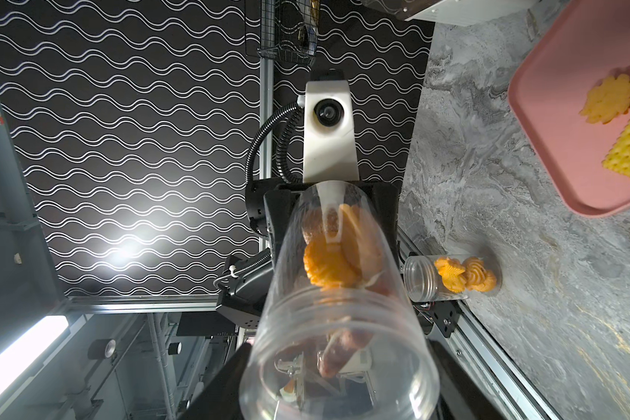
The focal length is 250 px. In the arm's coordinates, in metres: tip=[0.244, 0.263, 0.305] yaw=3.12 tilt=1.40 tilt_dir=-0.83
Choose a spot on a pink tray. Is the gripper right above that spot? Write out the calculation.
Pink tray: pixel (568, 123)
Spot straight below the gripper: right of the picture
Error right in the picture ≈ -0.073 m
Error up in the picture ≈ 0.207 m
Picture right, in the arm's axes = (cos(yaw), sin(yaw)) = (cos(3.12), sin(3.12)) = (-1.000, 0.022)
Picture up, in the arm's axes = (-sin(yaw), cos(yaw)) = (-0.022, -1.000)
Move = error right × picture right + error up × picture up = -0.073 × (-1.000, 0.022) + 0.207 × (-0.022, -1.000) = (0.068, -0.209) m
New position = tip + move = (0.244, 0.263) + (0.068, -0.209) = (0.312, 0.054) m
Length of the move = √(0.068² + (-0.209)²) = 0.220 m
Lined up (within 0.02 m)? 0.220 ≥ 0.02, so no
